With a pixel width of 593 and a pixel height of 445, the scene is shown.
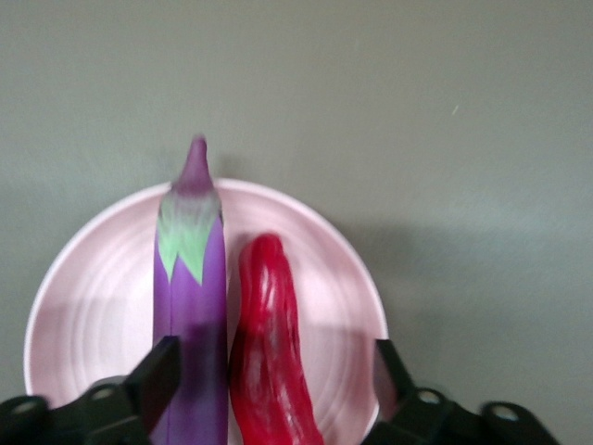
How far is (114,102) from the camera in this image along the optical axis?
0.712 ft

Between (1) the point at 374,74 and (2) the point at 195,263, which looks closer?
(2) the point at 195,263

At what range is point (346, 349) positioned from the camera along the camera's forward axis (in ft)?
0.721

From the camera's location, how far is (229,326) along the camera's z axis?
217 mm

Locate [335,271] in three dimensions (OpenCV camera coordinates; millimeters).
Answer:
(22, 26, 213)

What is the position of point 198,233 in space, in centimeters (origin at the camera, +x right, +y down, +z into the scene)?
(-4.8, 0.3, 17.3)

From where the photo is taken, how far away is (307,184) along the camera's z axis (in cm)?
22.6

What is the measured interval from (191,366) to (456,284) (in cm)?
16.8

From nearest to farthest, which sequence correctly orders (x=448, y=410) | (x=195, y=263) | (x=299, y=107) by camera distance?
(x=448, y=410) → (x=195, y=263) → (x=299, y=107)

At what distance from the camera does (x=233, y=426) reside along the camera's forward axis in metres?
0.210

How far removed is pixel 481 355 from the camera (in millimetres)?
234

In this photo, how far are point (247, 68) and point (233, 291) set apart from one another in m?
0.138

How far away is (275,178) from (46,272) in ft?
0.494

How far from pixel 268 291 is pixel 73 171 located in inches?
5.54

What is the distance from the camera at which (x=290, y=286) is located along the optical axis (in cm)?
19.8

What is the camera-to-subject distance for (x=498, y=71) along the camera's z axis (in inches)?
9.18

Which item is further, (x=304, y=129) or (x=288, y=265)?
(x=304, y=129)

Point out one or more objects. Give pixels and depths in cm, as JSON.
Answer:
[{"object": "chili", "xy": [270, 316], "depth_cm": 18.8}, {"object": "eggplant", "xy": [190, 307], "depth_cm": 17.0}]
